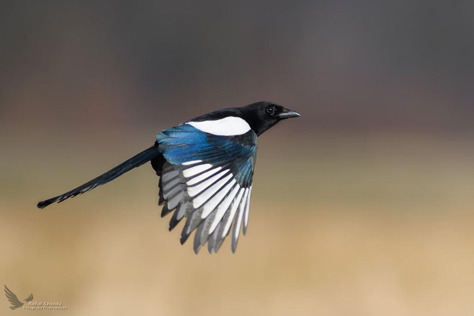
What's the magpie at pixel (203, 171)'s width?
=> 20.8 cm
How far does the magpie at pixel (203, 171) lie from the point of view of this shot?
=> 109.0 cm
